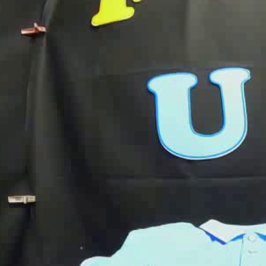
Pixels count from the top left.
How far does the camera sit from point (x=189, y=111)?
89.0 centimeters
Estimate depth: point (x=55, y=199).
102.0 centimeters
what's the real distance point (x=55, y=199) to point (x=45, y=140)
24.8 centimeters
